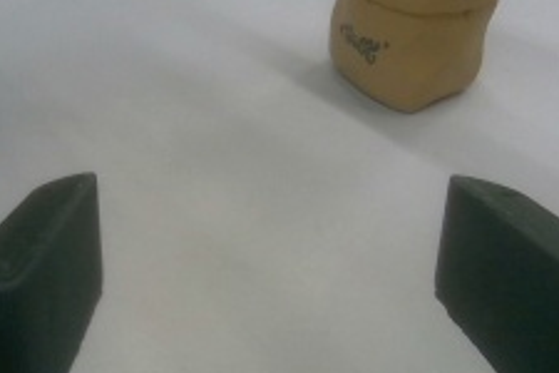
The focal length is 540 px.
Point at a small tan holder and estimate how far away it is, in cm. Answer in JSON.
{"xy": [408, 18], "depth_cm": 25.5}
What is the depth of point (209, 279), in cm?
22.3
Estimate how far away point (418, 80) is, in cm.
27.4
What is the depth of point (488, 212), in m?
0.09
